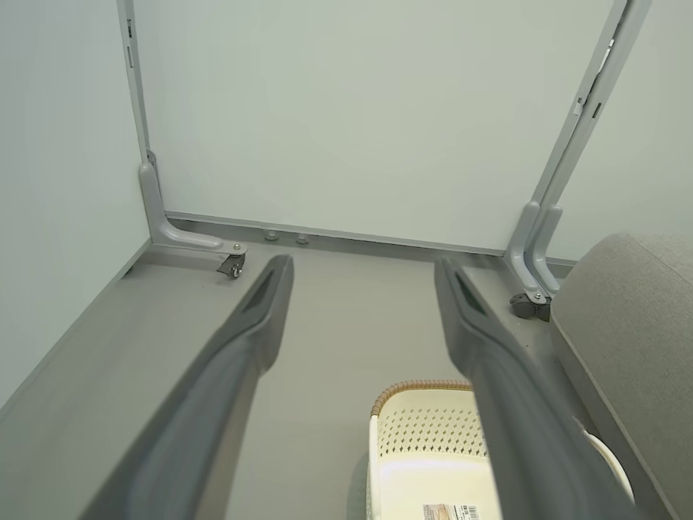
> Looking at this photo, what's the depth of the spot at pixel <224, 272>, in cm?
The depth of the spot at pixel <224, 272> is 81.3 centimetres.
> depth from camera for the spot at pixel <98, 105>
Answer in cm.
The z-distance from the camera to the spot at pixel <98, 105> is 55.9 centimetres.
> Which is closest to the camera between the spot at pixel <3, 69> and the spot at pixel <325, 235>?
Of the spot at pixel <3, 69> and the spot at pixel <325, 235>, the shallower in depth is the spot at pixel <3, 69>.
> Determine whether the spot at pixel <525, 289> is positioned at a distance of less than 200 centimetres from the camera. Reply YES or NO.
YES.
